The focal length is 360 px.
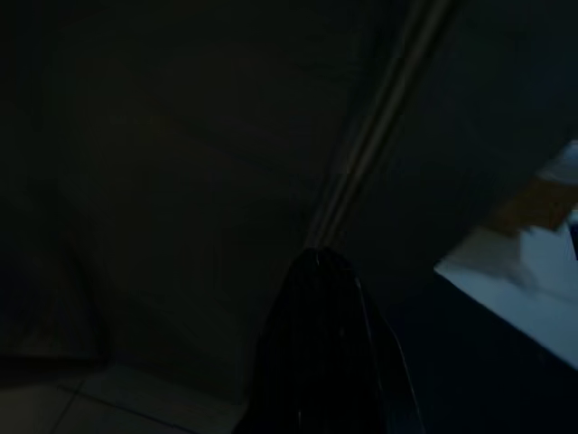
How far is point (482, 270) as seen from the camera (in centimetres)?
89.5

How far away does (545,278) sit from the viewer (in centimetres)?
90.4

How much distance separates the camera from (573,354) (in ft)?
2.705

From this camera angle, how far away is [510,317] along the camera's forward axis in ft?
2.779

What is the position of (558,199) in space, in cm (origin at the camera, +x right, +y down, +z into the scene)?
(61.0, -3.6, 80.7)

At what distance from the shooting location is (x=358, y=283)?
9.3 centimetres

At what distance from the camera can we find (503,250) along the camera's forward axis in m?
0.930

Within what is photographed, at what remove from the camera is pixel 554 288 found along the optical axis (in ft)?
2.925

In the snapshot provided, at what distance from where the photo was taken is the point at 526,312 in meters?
0.858

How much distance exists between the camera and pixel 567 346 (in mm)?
832
